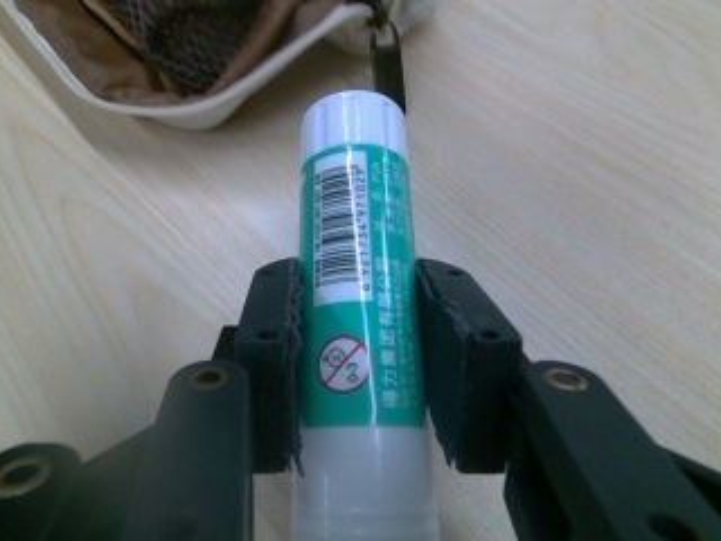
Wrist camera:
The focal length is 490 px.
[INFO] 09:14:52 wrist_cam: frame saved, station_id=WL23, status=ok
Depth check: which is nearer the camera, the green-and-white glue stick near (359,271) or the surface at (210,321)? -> the green-and-white glue stick near (359,271)
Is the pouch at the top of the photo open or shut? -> It is open.
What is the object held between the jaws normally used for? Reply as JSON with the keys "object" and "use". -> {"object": "glue stick", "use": "sticking paper and other light materials together"}
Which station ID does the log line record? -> The log line records the station ID WL23.
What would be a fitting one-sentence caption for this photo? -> A black gripper holds a green-and-white glue stick above a pale wood-grain surface, near an open pouch.
